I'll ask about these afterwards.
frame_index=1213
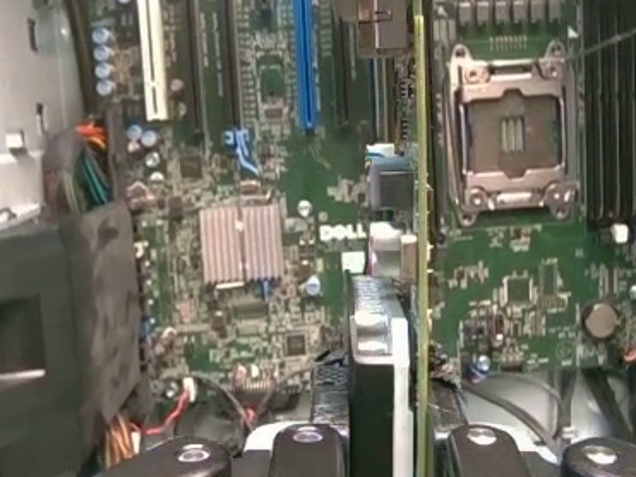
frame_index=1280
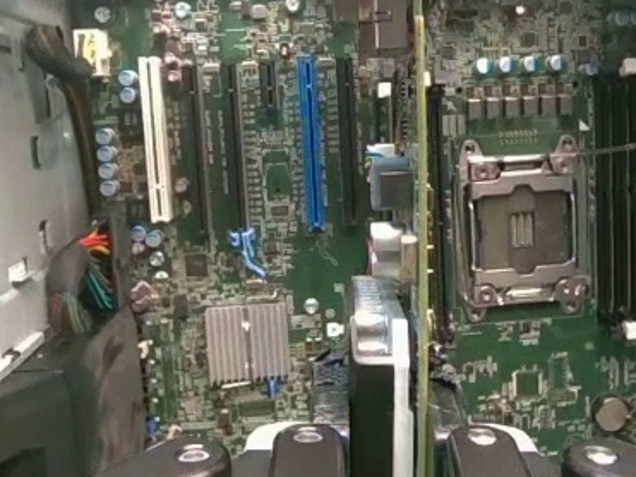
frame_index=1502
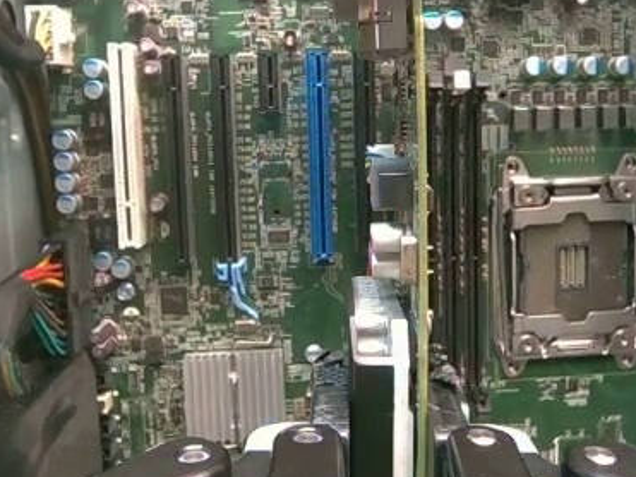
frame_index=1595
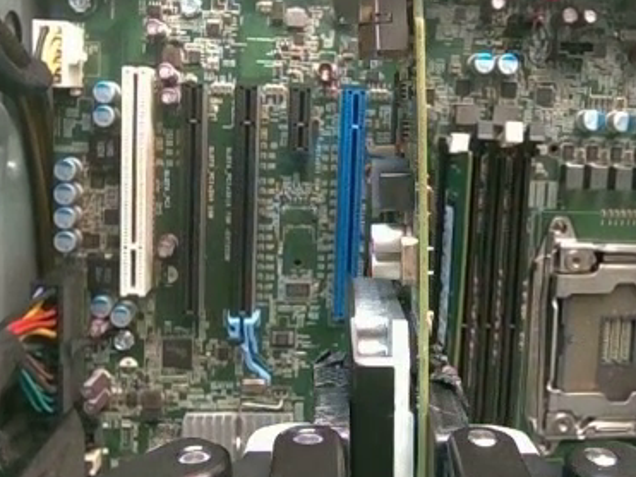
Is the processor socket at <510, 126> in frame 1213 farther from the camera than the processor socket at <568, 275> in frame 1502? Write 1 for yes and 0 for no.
1

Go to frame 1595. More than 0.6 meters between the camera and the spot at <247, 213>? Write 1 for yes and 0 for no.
0

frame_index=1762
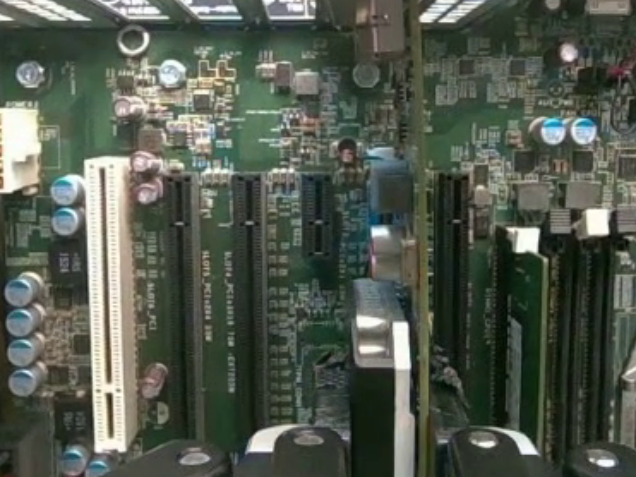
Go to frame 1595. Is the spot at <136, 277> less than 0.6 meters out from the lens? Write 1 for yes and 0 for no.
1

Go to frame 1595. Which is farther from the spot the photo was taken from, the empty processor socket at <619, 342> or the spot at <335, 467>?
empty processor socket at <619, 342>

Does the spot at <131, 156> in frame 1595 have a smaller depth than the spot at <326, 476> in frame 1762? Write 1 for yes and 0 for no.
0

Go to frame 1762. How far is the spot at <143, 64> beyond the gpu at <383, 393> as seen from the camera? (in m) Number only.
0.077

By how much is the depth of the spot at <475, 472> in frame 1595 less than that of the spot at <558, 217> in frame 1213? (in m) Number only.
0.290

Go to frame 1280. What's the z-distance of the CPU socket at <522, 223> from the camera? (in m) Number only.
0.376

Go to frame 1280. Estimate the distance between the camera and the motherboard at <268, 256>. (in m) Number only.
0.377

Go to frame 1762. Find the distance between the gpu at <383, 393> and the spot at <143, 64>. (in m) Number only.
0.129

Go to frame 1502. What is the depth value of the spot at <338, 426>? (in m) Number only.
0.122

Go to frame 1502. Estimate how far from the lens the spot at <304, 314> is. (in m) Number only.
0.312

